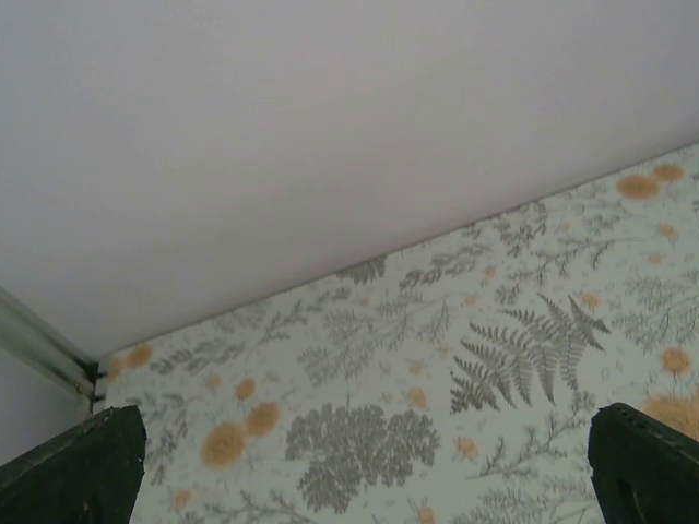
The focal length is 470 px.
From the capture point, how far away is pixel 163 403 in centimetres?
46.6

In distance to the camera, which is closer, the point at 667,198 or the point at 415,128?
the point at 415,128

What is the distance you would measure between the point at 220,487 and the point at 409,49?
1.293ft

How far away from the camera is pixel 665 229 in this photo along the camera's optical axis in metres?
0.46

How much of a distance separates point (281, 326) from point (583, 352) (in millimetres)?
287

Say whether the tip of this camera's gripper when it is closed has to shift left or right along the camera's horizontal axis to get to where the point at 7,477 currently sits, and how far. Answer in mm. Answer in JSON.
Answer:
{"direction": "left", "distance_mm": 50}

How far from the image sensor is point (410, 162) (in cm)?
46.1

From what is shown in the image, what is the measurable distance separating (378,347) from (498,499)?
164 millimetres

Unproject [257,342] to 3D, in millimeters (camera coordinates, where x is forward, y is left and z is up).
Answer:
(488, 95, -83)

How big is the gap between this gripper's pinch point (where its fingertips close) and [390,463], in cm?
30.9

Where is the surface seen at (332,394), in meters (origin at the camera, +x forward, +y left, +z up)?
(0.429, 0.015, -0.120)

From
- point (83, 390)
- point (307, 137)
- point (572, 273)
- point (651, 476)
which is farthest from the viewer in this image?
point (83, 390)

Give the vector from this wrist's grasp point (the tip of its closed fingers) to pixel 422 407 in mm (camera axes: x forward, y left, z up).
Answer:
(305, -59, -89)

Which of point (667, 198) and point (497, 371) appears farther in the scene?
point (667, 198)

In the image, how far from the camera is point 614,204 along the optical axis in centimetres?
49.4

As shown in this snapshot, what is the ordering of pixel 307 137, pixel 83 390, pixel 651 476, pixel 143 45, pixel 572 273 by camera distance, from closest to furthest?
pixel 651 476 < pixel 143 45 < pixel 307 137 < pixel 572 273 < pixel 83 390

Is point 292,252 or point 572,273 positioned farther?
point 292,252

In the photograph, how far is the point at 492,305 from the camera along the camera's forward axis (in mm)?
450

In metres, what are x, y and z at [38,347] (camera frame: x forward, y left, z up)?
(0.479, 0.315, -0.087)

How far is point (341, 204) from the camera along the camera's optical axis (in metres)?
0.48

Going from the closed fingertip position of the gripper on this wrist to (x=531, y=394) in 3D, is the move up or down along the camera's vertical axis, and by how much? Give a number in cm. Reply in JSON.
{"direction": "down", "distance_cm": 7.5}

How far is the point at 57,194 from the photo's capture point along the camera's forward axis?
39.6cm

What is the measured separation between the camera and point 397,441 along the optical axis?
386mm

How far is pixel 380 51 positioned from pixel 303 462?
34.2 centimetres

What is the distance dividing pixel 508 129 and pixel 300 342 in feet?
0.97

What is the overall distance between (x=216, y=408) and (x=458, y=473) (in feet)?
0.75

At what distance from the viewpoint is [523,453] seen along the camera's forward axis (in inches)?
14.05
